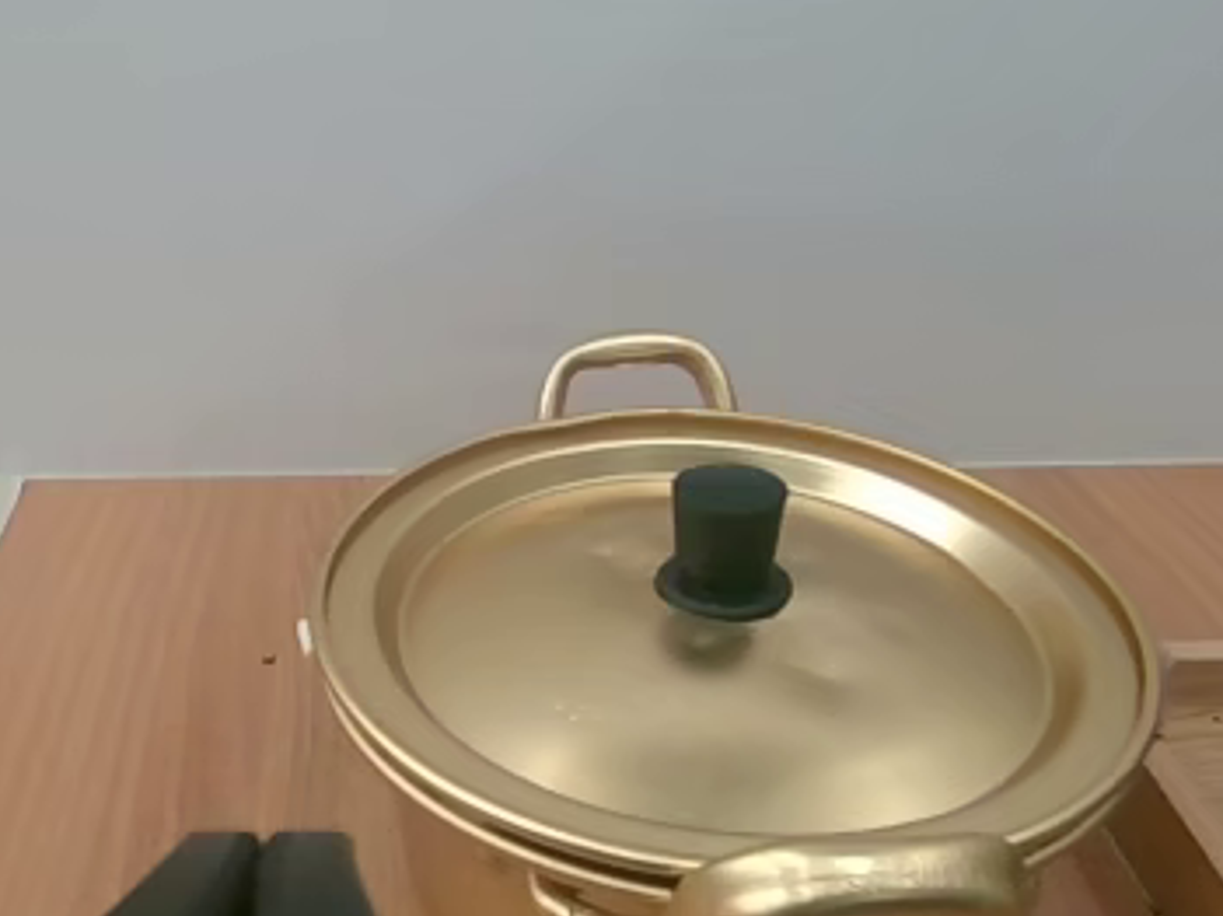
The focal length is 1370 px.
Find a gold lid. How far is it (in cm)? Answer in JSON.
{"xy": [952, 676], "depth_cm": 26.3}
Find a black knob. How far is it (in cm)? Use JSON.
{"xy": [725, 571], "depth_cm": 27.5}
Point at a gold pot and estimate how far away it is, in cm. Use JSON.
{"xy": [749, 707], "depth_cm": 25.3}
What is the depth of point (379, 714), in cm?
25.2
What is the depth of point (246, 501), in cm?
48.2
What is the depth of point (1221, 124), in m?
0.434
